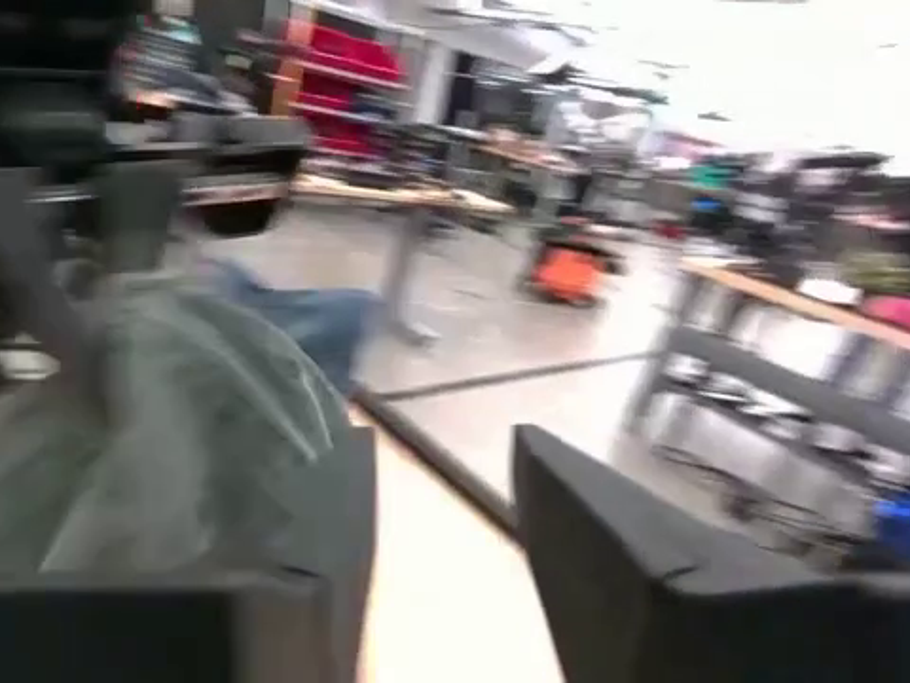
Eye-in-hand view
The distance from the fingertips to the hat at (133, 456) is 0.096 metres.
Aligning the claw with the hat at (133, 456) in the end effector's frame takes 0.077 metres left and 0.030 metres down.
